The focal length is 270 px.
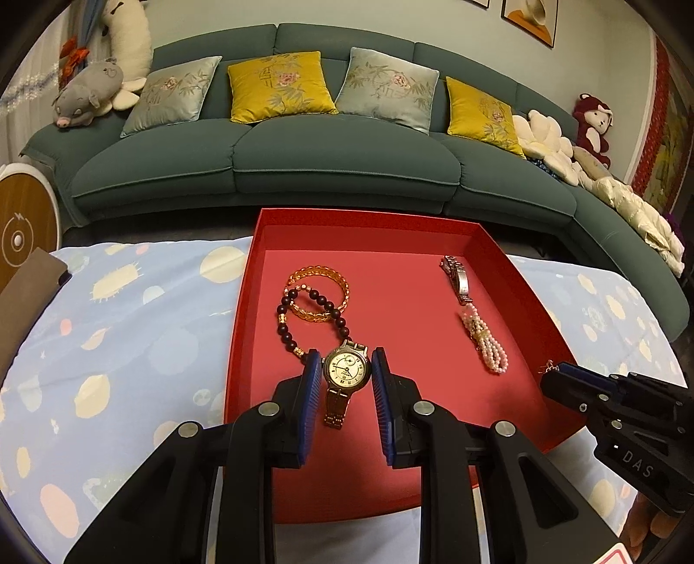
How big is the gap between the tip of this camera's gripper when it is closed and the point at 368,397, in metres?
0.058

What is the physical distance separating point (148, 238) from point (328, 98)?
919 millimetres

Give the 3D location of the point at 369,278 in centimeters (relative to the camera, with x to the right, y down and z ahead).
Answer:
(2.0, -1.3, 25.6)

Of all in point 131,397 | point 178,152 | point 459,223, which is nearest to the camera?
point 131,397

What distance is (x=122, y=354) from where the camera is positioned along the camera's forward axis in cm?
15.6

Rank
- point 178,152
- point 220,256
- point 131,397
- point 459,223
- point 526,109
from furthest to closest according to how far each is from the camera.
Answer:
point 526,109 > point 178,152 > point 459,223 > point 220,256 > point 131,397

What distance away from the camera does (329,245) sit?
10.69 inches

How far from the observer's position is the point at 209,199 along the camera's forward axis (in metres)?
0.717

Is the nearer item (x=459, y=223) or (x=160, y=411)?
(x=160, y=411)

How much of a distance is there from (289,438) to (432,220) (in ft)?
0.832

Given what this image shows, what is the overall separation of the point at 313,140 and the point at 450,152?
453 mm

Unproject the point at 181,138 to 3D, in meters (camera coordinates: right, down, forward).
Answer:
(-0.536, -0.493, 0.637)

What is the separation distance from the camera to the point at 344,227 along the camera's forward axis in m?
0.260

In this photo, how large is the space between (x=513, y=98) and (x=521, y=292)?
1.655 meters

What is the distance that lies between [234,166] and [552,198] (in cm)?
117.4

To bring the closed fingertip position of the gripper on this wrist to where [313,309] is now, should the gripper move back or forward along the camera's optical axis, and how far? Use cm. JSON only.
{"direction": "forward", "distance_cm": 8.8}

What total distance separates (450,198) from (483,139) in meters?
0.474

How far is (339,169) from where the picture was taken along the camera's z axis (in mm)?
690

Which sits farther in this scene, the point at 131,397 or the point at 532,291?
the point at 532,291

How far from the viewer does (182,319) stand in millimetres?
192

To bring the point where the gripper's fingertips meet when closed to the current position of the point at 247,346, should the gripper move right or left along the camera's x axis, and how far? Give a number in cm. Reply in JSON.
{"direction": "left", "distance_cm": 6.6}

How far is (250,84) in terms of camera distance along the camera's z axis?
77.1cm

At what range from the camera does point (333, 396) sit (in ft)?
0.392

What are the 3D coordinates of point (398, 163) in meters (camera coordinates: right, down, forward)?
(0.144, -0.371, 0.711)

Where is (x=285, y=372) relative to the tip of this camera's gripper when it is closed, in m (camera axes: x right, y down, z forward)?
(-0.044, 0.021, 0.046)

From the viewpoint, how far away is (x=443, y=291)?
0.259 metres

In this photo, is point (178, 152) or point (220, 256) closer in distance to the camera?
point (220, 256)
